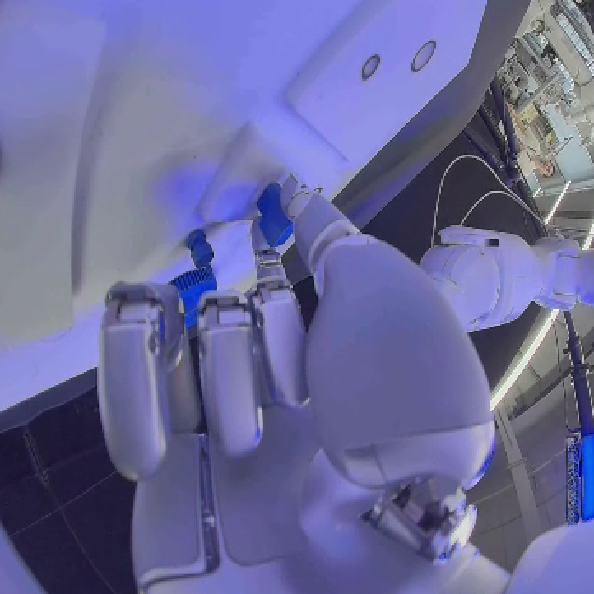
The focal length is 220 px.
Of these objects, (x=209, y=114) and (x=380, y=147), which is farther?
(x=380, y=147)

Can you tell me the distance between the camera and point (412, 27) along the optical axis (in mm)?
68

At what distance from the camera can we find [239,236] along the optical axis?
17.4 centimetres

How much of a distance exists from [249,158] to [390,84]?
3.91 inches

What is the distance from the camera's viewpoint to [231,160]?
0.319ft

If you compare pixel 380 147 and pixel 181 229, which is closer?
pixel 181 229

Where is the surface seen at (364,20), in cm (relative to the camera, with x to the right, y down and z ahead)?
(2.6, -9.3, 6.0)

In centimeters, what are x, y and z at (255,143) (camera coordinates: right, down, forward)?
(-2.1, -5.9, 9.7)

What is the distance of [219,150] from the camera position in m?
0.09

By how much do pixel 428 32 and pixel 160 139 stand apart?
148 millimetres

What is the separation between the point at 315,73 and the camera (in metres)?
0.08

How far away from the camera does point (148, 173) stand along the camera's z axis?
2.87 inches

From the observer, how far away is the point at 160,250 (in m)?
0.12

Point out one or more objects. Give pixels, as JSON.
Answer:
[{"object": "board", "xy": [185, 20]}]

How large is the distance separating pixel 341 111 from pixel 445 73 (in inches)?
5.08

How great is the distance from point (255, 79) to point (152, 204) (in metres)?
0.06

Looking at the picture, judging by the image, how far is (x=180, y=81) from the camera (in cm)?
5.3

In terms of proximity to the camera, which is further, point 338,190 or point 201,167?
point 338,190
